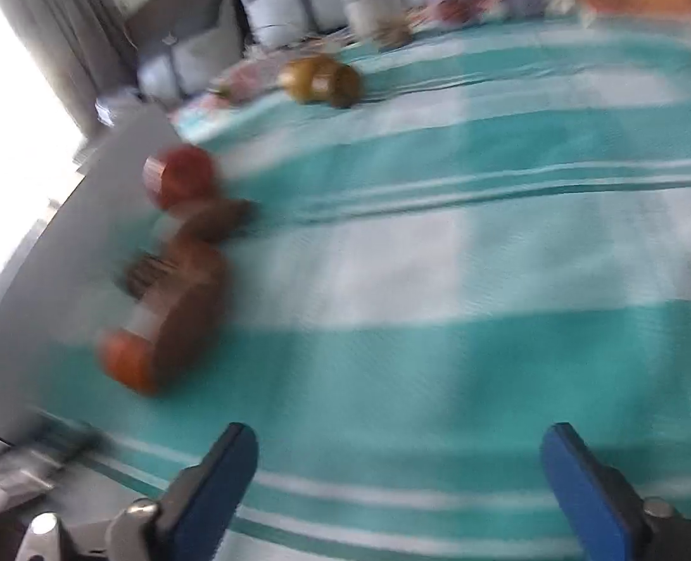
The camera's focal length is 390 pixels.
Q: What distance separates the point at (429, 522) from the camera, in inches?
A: 4.3 inches
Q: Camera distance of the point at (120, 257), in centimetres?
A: 38.4 centimetres
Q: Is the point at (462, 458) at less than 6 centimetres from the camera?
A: nope
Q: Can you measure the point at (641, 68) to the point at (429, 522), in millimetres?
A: 380 millimetres
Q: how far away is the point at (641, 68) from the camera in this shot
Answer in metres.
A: 0.234 metres
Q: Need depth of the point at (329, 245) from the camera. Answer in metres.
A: 0.224 metres
